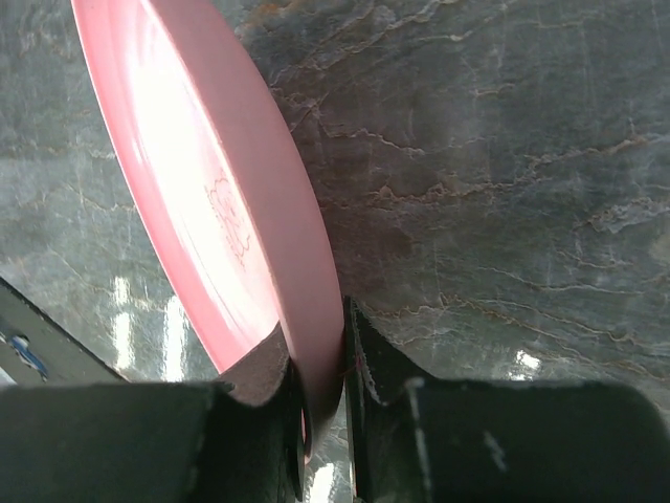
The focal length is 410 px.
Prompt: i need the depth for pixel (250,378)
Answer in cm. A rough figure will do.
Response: Close to 8 cm.

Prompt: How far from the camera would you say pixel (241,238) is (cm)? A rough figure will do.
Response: It's roughly 19 cm from the lens.

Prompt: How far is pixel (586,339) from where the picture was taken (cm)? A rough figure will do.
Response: About 14 cm from the camera.

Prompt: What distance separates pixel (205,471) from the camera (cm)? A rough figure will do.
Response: I'd say 4 cm.

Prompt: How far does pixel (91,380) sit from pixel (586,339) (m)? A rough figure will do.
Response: They're about 0.39 m apart.

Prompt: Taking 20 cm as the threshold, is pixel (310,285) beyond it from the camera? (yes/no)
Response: No.

